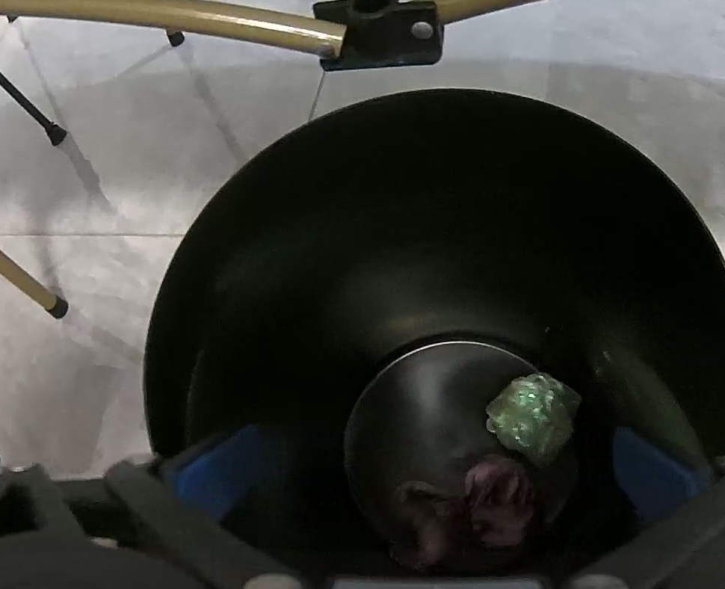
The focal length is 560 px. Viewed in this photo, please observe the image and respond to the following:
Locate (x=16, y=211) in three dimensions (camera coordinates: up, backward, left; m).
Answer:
(0.114, -0.661, 0.486)

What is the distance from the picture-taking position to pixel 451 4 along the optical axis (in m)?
0.186

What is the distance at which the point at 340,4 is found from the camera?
195 millimetres

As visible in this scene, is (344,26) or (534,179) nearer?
(344,26)

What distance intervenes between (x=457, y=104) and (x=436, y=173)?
0.037m

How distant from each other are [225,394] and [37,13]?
0.615 feet

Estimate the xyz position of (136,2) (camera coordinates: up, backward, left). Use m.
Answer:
(0.115, -0.188, 0.094)

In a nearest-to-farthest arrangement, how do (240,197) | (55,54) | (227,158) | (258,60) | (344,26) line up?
(344,26)
(240,197)
(227,158)
(258,60)
(55,54)

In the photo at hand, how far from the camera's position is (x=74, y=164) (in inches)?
26.35

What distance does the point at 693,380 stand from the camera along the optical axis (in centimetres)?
18.2

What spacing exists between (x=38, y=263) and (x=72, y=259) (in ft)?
0.199

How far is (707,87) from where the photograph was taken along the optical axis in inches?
21.28

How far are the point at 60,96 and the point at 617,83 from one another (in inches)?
31.73

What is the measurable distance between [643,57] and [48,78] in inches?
35.85

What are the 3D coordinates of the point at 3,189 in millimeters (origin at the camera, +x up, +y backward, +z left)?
(152, -690, 539)

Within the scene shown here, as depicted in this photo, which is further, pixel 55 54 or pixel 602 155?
pixel 55 54

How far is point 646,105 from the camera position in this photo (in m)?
0.543

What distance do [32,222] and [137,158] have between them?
0.570ft

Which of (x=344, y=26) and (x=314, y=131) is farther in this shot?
(x=314, y=131)

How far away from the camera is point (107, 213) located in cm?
61.6

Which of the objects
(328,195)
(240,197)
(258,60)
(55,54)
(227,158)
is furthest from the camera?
(55,54)

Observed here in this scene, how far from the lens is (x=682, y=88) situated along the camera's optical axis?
0.546 meters

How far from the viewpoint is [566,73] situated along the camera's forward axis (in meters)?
0.580
